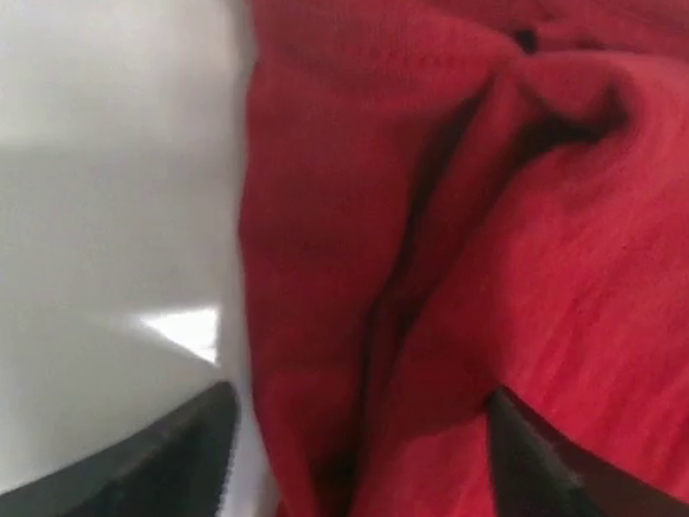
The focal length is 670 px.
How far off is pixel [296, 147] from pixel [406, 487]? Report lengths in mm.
79
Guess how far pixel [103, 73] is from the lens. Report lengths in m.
0.113
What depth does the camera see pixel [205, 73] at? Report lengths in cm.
12.1
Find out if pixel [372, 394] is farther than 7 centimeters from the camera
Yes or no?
Yes.
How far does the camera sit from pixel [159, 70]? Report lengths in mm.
117
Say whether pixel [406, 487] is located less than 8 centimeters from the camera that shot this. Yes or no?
No.
